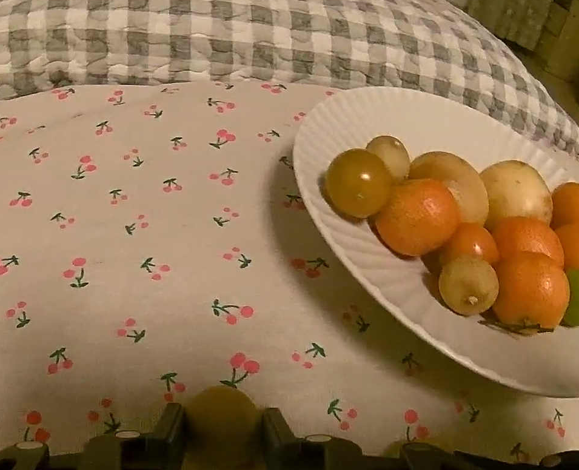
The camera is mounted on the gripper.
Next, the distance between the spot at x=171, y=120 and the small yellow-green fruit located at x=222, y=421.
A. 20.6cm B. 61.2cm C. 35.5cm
A
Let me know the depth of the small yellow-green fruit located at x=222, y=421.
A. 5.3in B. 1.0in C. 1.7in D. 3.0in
A
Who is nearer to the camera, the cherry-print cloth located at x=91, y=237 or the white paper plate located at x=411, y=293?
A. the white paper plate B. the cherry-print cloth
A
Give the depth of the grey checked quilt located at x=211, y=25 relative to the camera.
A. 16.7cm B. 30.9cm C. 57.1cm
B
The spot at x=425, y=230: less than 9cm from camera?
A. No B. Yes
A
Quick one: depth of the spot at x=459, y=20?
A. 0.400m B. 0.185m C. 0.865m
A
